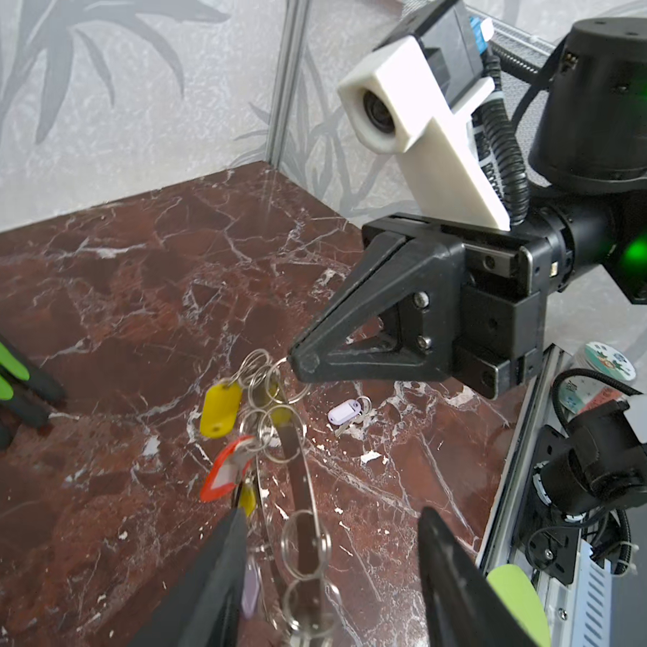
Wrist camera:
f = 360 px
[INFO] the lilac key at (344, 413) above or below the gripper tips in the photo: above
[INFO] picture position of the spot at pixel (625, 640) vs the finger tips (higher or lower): lower
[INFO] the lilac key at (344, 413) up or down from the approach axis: down
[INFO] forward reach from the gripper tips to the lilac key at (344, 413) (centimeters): 30.6
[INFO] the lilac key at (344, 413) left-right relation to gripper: right
